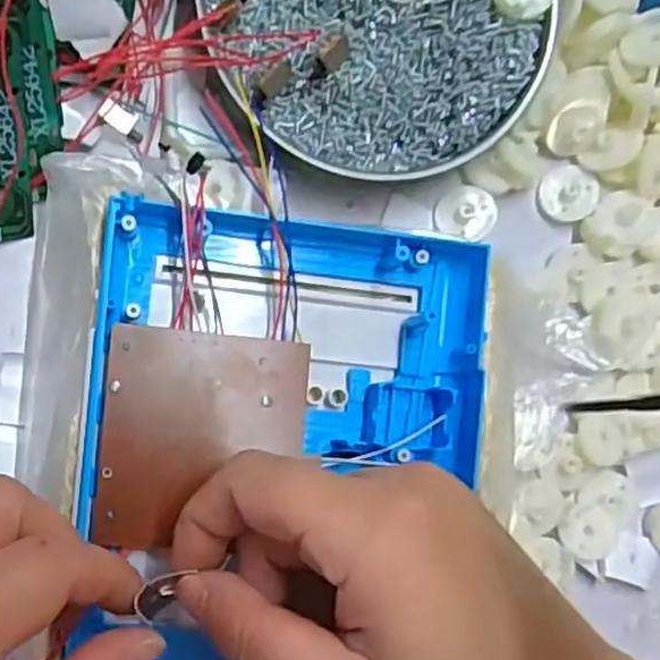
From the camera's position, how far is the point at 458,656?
17.1cm

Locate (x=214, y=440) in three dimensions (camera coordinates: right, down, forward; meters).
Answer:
(-0.039, 0.037, 0.244)

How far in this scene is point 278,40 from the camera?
30.7cm

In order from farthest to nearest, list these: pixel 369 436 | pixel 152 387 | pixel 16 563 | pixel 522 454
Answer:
pixel 522 454, pixel 369 436, pixel 152 387, pixel 16 563

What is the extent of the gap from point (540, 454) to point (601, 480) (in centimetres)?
3.2

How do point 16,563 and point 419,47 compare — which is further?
point 419,47

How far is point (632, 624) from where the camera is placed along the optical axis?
1.051 feet

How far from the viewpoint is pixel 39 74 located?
0.252 meters

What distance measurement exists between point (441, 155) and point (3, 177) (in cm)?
16.8

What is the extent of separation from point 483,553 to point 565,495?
0.452ft

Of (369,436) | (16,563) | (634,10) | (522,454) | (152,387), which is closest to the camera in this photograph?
(16,563)

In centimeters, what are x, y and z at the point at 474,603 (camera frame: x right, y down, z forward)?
(3.3, 6.5, 17.6)

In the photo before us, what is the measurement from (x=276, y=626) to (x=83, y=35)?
20.9cm

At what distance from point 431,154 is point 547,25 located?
0.203 ft

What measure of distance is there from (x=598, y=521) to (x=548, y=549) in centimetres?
2.4

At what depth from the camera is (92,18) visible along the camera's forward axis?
264 millimetres

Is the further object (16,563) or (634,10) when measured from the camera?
(634,10)

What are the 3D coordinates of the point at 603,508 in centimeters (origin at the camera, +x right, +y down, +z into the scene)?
(10.8, 7.4, 31.8)

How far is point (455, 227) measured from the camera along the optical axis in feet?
1.045

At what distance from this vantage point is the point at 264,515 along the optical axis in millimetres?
189

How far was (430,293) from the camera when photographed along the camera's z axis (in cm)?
28.0

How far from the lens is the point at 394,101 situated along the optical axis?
1.037 feet

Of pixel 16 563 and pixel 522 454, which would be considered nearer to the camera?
pixel 16 563
